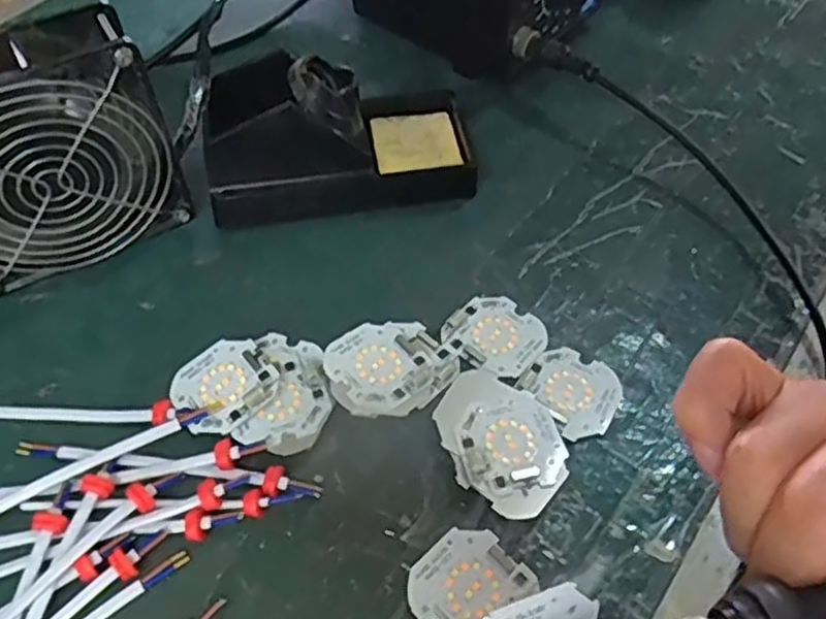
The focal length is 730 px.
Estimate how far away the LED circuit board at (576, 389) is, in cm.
35.7
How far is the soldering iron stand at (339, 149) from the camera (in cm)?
41.2
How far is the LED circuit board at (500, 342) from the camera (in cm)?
37.6
